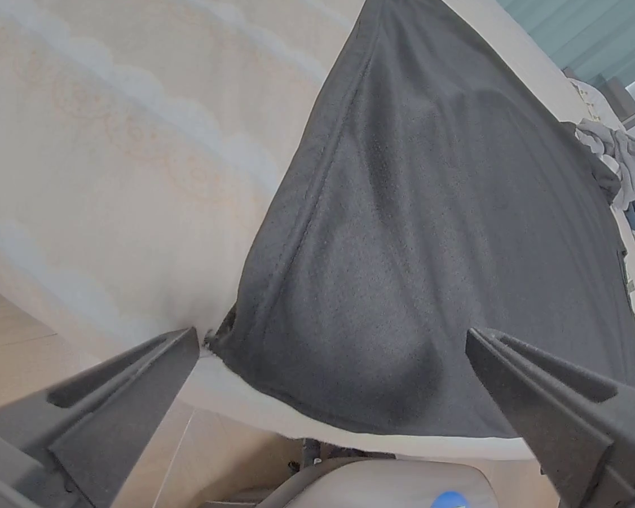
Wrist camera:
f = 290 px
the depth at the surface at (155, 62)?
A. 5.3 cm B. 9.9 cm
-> B.
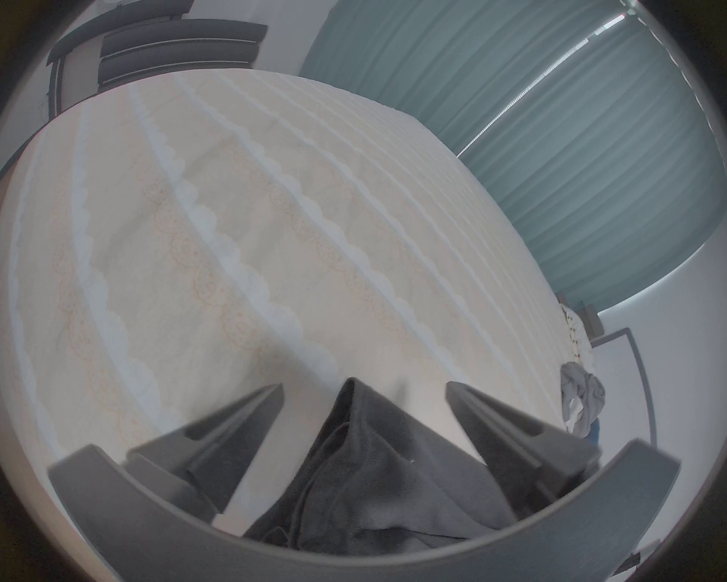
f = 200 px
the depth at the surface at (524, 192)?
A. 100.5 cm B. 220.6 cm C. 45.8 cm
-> A.
